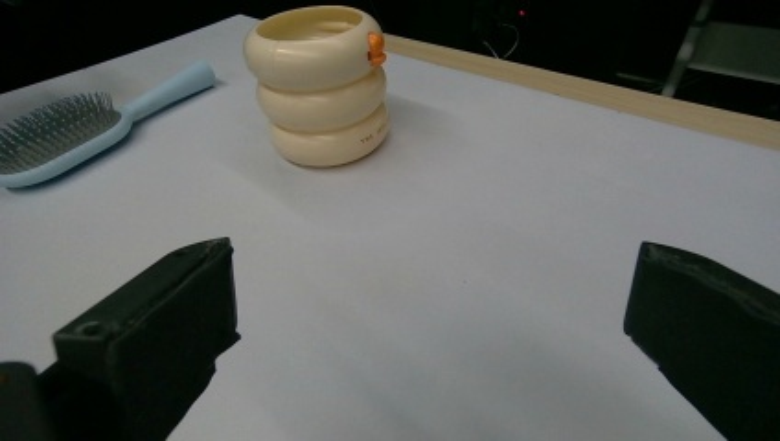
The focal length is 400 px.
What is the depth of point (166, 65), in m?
0.527
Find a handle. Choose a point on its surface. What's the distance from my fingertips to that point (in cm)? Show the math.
Where the fingertips would meet: pixel (421, 243), depth ≈ 11.2 cm
Handle: pixel (194, 79), depth ≈ 43.8 cm
Ahead = object depth − fingertip depth = 43.8 − 11.2 = 32.6 cm
Right of the fingertips ≈ -22.4 cm
Down from the fingertips ≈ -16.2 cm
Straight-line distance = √(ahead² + right² + down²) = √(32.6² + (-22.4)² + (-16.2)²) = 42.7 cm
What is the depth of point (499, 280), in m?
0.231
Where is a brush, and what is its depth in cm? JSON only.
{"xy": [52, 138], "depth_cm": 35.3}
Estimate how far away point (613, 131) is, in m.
0.332
